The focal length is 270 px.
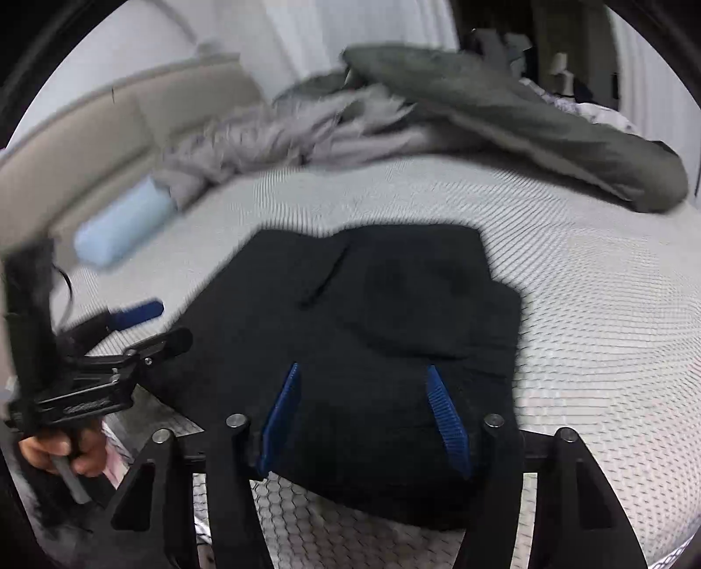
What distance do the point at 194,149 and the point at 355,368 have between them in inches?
43.41

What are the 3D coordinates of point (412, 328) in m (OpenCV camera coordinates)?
(0.043, 0.026, 0.214)

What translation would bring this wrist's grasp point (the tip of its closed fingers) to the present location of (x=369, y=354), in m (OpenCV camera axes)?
(0.007, 0.009, 0.077)

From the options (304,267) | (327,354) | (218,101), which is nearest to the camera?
(327,354)

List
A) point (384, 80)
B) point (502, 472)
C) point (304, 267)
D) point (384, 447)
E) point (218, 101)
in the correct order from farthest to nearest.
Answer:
point (218, 101) → point (384, 80) → point (304, 267) → point (384, 447) → point (502, 472)

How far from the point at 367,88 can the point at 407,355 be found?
2.638ft

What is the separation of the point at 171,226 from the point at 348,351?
2.559ft

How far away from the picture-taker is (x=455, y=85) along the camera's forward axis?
460mm

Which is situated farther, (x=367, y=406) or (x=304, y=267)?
(x=304, y=267)

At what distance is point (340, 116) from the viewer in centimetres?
67.0

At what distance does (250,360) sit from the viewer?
0.736 ft

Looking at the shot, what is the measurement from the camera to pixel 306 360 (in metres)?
0.213

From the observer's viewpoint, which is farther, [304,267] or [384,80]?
[384,80]

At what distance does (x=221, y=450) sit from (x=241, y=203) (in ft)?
2.285

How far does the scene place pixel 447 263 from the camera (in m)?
0.263

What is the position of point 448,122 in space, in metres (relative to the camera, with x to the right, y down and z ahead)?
(0.239, -0.462, 0.582)

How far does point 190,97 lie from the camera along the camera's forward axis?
1094mm

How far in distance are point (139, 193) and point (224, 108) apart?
1.063 meters

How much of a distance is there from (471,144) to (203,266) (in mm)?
718

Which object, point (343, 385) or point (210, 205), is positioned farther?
point (210, 205)

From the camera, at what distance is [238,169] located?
86.9 cm

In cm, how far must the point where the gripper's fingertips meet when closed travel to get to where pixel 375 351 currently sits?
7.9

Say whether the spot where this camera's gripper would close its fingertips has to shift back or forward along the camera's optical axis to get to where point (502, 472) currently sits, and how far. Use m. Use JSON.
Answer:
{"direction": "back", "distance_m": 0.067}

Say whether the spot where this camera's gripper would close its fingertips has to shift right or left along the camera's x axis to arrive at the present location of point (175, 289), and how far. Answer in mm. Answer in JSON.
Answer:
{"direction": "left", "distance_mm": 327}

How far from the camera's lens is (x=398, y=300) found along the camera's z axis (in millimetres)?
237

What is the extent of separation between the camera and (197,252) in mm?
487

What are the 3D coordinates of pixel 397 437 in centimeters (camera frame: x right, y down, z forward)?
(2.5, 9.1, 15.4)
